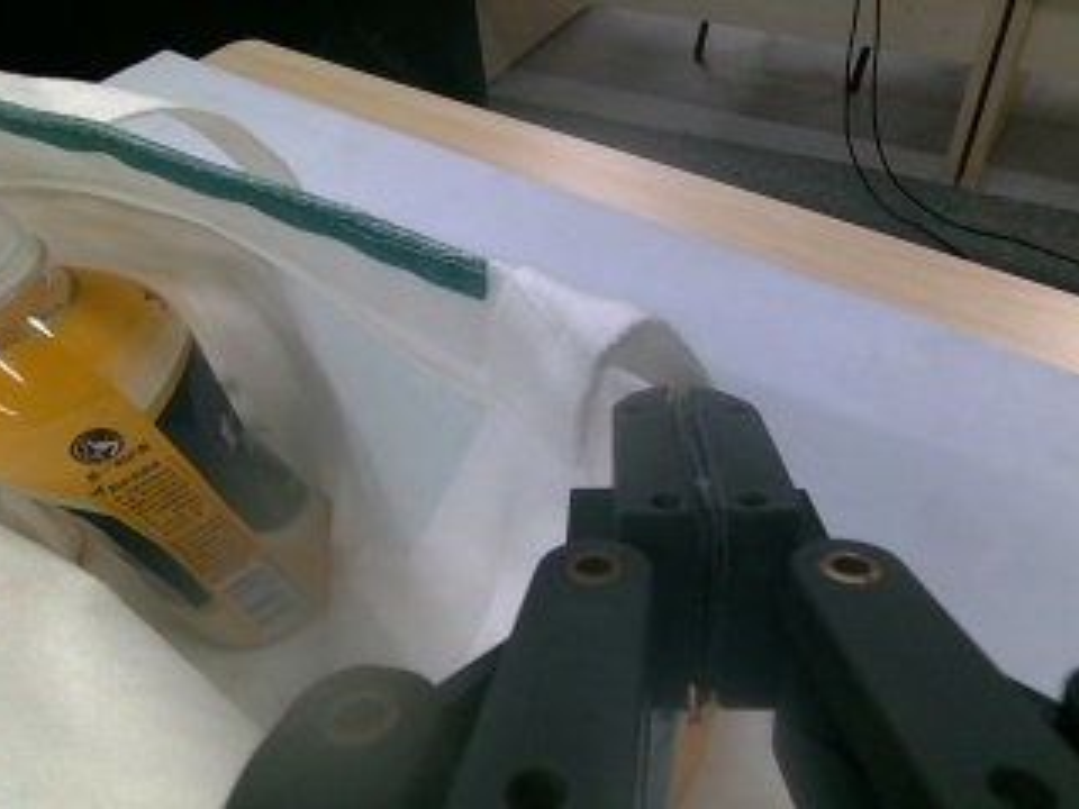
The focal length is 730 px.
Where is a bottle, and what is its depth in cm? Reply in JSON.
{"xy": [72, 402], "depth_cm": 16.9}
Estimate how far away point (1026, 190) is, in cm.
141.2
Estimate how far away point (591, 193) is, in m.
0.44
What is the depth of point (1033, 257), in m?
1.30
